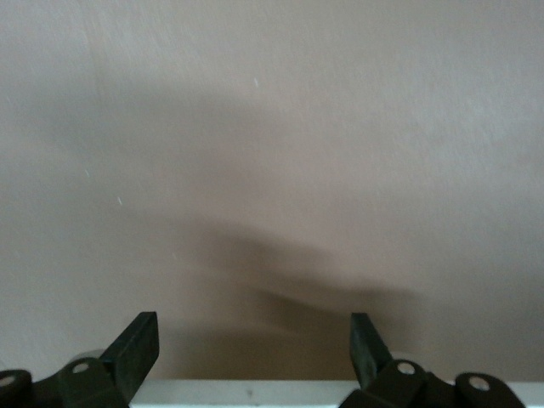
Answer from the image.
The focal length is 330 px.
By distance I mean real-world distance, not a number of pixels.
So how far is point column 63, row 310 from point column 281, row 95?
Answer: Best guess: 8.1 in.
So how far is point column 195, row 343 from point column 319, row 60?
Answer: Best guess: 7.7 in.
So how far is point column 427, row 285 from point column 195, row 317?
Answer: Best guess: 6.0 in.
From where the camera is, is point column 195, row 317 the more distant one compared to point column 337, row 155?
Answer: Yes.
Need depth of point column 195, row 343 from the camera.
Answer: 8.9 in, roughly.
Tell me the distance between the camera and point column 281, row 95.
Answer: Depth: 7.0 in.
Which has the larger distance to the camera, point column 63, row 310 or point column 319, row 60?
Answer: Farther: point column 63, row 310
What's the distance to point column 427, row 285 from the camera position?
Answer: Point column 427, row 285 sits about 8.1 in away.
